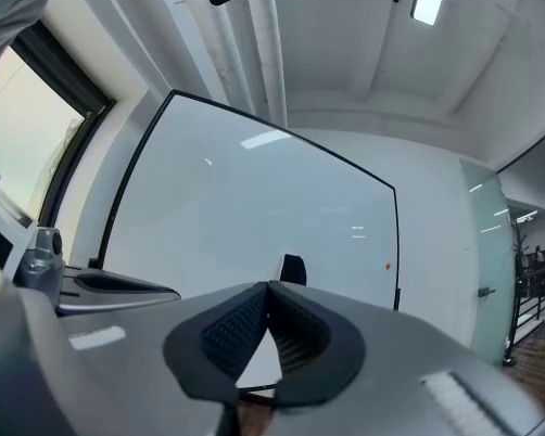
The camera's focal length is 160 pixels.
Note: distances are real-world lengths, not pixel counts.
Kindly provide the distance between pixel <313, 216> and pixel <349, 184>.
27 cm.
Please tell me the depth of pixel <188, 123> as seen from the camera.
43 cm.
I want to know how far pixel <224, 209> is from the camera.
44 cm.
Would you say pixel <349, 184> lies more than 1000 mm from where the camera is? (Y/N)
N.
